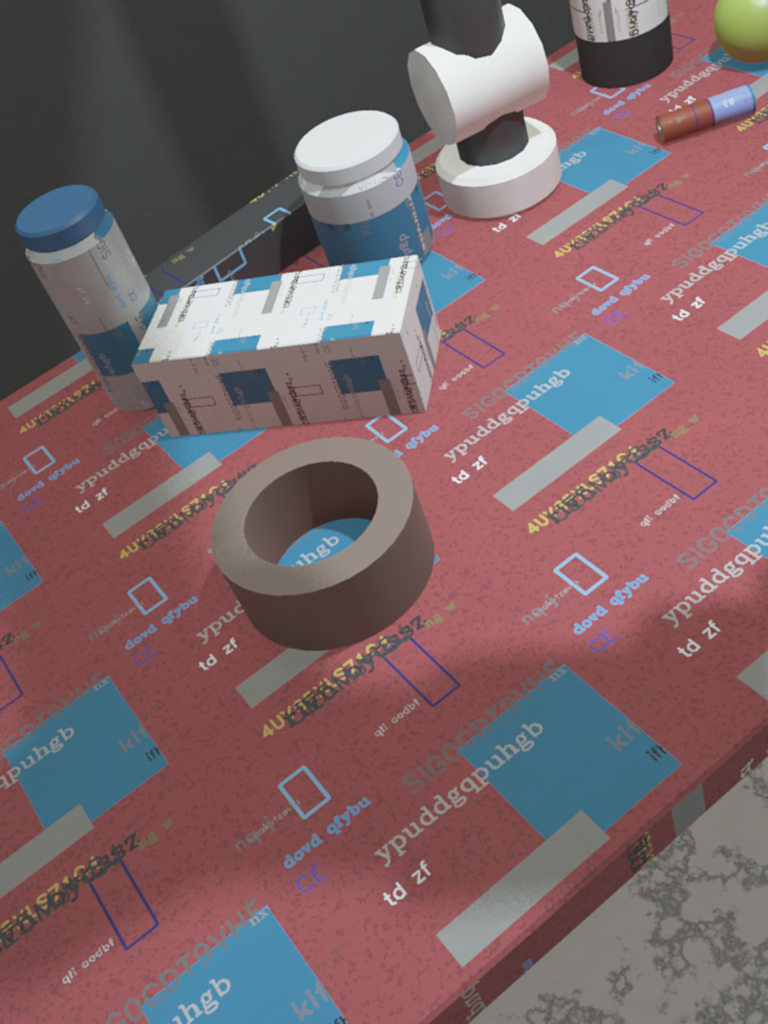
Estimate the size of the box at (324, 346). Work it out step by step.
Actual size ≈ 19.9 cm
Endpoints: (136, 373), (439, 330)
Size in the image = √((439 − 136)² + (373 − 330)²) = 306 px
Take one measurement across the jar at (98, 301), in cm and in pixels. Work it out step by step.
Actual size ≈ 5.9 cm
Endpoints: (64, 319), (144, 278)
Size in the image = √((144 − 64)² + (319 − 278)²) = 90 px
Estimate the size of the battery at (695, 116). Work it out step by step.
Actual size ≈ 7.3 cm
Endpoints: (657, 130), (755, 97)
Size in the image = √((755 − 657)² + (130 − 97)²) = 103 px
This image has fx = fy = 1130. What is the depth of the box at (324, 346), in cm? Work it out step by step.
Distance = focal length × actual size / size in the image = 1130 × 19.9 / 306 = 73.5 cm
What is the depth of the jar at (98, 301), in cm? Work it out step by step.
Distance = focal length × actual size / size in the image = 1130 × 5.9 / 90 = 74.1 cm
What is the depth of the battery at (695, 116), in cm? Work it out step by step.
Distance = focal length × actual size / size in the image = 1130 × 7.3 / 103 = 80.1 cm
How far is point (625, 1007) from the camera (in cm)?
122.4
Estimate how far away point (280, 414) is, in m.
0.734
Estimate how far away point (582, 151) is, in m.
0.871
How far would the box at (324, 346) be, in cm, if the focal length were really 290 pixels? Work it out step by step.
Distance = focal length × actual size / size in the image = 290 × 19.9 / 306 = 18.9 cm
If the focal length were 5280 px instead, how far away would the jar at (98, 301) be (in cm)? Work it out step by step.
Distance = focal length × actual size / size in the image = 5280 × 5.9 / 90 = 346.1 cm
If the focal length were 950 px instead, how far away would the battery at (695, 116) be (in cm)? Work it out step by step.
Distance = focal length × actual size / size in the image = 950 × 7.3 / 103 = 67.3 cm
